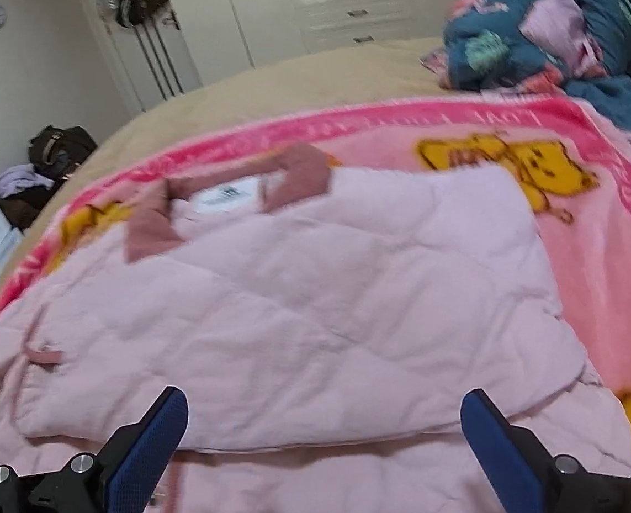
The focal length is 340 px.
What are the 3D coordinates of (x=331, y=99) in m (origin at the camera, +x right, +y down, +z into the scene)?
(0.033, -0.355, 0.703)

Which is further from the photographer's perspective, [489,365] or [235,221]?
[235,221]

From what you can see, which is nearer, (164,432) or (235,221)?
(164,432)

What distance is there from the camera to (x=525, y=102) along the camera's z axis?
480 millimetres

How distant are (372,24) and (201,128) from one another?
6.228 feet

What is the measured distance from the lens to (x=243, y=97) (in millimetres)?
923

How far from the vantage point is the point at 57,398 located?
0.593 ft

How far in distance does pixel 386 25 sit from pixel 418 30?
0.235 meters

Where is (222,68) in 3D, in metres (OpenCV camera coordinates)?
(-0.678, -1.398, 2.156)

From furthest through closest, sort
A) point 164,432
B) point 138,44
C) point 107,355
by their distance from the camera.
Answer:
point 138,44, point 107,355, point 164,432

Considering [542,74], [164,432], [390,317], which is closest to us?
[164,432]

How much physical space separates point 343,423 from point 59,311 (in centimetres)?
30.0

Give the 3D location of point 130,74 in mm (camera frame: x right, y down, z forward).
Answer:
(-1748, -1785, 2535)

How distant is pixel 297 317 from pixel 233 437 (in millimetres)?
73

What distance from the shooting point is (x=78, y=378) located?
19.0 centimetres

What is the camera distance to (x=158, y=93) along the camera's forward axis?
270.1 centimetres

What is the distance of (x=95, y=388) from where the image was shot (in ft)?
0.591

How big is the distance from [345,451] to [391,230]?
0.138m

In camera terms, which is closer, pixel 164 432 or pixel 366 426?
pixel 164 432

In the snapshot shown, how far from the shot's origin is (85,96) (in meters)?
2.154

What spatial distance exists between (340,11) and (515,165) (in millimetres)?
2244

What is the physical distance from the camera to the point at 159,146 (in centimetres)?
78.2

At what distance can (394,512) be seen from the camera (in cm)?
11.9
